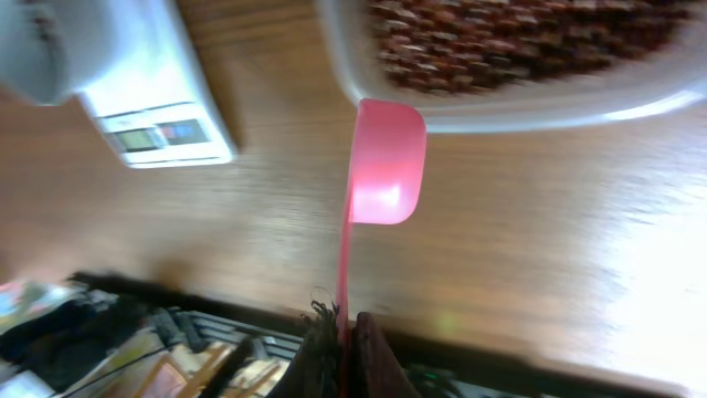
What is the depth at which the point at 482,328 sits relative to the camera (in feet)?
1.069

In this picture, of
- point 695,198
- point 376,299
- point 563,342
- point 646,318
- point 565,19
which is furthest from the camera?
point 376,299

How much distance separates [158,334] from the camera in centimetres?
57.0

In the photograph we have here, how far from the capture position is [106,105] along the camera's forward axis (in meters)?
0.346

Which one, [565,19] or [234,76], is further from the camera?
[234,76]

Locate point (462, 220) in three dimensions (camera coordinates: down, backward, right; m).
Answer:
(0.017, -0.278, 0.087)

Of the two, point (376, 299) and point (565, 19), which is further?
point (376, 299)

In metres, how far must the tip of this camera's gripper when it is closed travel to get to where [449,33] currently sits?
0.143

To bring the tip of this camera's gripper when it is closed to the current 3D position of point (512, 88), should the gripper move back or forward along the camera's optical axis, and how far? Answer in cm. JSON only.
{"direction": "forward", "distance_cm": 7.9}

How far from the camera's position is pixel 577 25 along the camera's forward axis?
6.22 inches

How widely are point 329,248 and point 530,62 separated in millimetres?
243

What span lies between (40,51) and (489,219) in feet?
1.291

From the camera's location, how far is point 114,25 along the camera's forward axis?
0.880 feet

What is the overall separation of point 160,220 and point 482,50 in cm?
43.3

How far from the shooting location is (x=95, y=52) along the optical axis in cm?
26.0

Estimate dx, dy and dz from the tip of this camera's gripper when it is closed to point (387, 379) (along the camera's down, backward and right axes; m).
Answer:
(-0.005, 0.035, 0.006)

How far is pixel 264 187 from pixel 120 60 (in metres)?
0.156

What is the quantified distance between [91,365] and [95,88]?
1.265ft

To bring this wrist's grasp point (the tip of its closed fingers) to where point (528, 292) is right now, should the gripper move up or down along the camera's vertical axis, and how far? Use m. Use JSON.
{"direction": "down", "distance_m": 0.040}

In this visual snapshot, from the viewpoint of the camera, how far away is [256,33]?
0.268 m

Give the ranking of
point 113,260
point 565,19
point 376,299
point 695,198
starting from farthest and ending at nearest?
point 113,260 > point 376,299 > point 695,198 > point 565,19

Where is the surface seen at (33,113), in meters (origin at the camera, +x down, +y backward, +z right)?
(-0.109, -0.453, -0.405)

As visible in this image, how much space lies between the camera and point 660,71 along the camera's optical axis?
141 millimetres

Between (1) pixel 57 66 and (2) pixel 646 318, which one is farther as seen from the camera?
(1) pixel 57 66

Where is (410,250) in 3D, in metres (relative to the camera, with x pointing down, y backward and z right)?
(0.045, -0.315, 0.052)

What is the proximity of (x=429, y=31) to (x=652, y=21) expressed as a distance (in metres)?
0.090

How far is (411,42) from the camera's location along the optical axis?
0.575 feet
